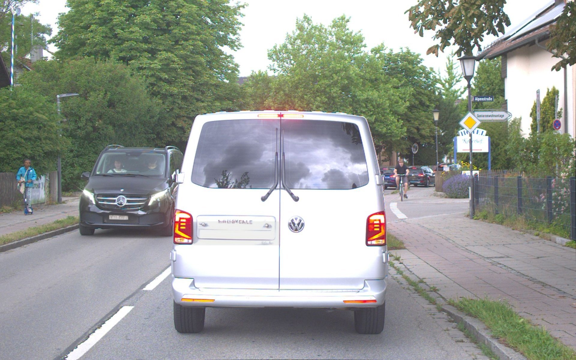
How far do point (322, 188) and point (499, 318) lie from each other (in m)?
2.12

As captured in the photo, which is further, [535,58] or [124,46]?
[124,46]

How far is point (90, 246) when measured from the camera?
1878 centimetres

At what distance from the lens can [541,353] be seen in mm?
7428

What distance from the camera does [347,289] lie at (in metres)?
8.30

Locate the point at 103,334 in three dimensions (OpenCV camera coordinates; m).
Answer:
(-1.63, 1.40, 9.14)

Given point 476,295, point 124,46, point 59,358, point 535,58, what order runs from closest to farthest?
1. point 59,358
2. point 476,295
3. point 535,58
4. point 124,46

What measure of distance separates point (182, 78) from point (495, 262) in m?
40.6

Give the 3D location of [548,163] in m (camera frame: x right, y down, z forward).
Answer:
(5.98, -0.28, 23.47)

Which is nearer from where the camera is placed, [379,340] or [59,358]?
[59,358]

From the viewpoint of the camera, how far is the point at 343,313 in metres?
8.43

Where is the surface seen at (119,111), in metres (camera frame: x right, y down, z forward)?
(-6.88, -2.66, 42.43)

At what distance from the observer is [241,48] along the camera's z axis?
60.7m

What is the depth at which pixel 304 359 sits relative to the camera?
26.4ft

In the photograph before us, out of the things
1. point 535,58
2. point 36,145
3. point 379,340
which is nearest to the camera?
point 379,340

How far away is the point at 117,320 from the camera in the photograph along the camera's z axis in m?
9.95

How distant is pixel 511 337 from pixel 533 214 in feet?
43.6

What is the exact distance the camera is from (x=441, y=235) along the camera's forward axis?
20.5 m

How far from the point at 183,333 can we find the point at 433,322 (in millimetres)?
2709

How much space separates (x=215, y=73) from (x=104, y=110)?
1480 cm

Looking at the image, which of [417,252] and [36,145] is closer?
[417,252]

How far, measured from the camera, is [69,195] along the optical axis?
3576 cm

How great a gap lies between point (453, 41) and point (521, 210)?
34.7ft
